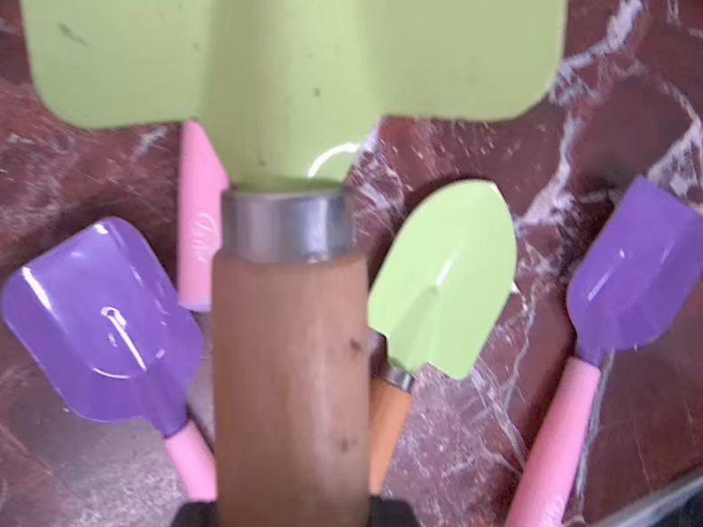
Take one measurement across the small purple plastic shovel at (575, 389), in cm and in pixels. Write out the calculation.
Physical span: about 19.4 cm
Opposite edges: (505, 521), (677, 199)
Span in pixels = sqrt((677 - 505)^2 + (521 - 199)^2) = 365 px
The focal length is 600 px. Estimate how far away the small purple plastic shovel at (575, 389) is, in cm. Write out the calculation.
Depth = focal length * physical span / span in pixels = 600 * 19.4 / 365 = 31.9 cm
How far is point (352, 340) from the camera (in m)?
0.080
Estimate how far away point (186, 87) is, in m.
0.085
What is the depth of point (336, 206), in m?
0.081
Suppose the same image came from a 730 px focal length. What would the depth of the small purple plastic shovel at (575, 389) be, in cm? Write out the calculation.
Depth = focal length * physical span / span in pixels = 730 * 19.4 / 365 = 38.8 cm
